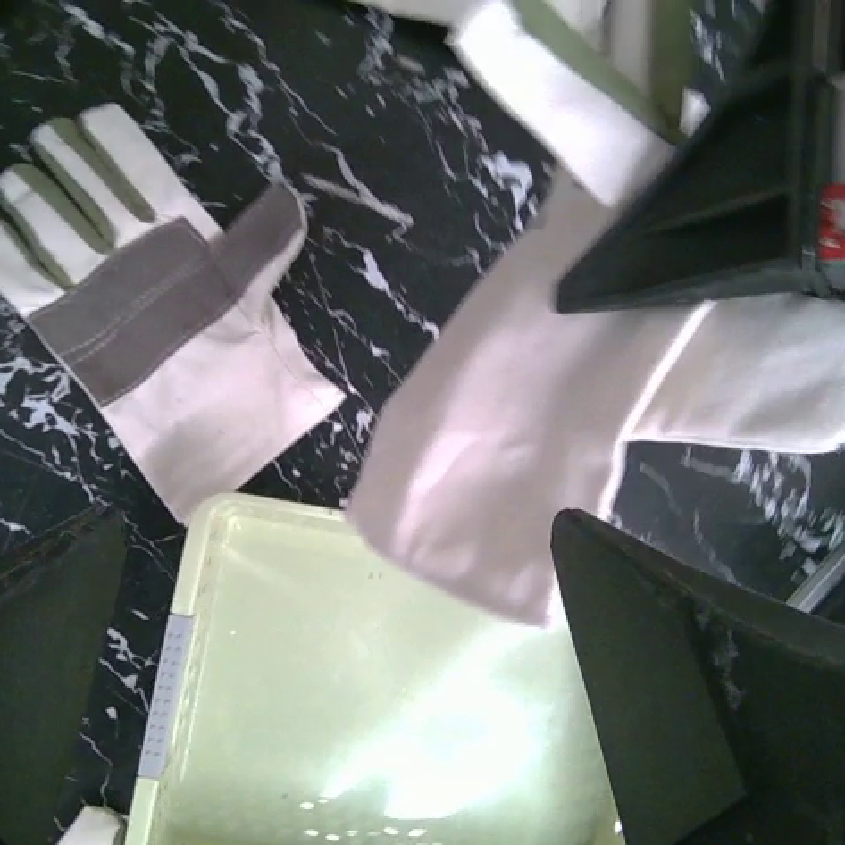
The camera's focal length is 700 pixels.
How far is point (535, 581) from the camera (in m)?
0.232
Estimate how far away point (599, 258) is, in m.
0.235
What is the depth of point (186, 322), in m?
0.439
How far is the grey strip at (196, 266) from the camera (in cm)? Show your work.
True size: about 17.6 cm
Opposite edges: (67, 363), (292, 195)
Size in pixels = sqrt((292 - 67)^2 + (363 - 195)^2) = 281 px
Distance from the camera = focal length * true size / size in pixels = 700 * 17.6 / 281 = 43.8 cm
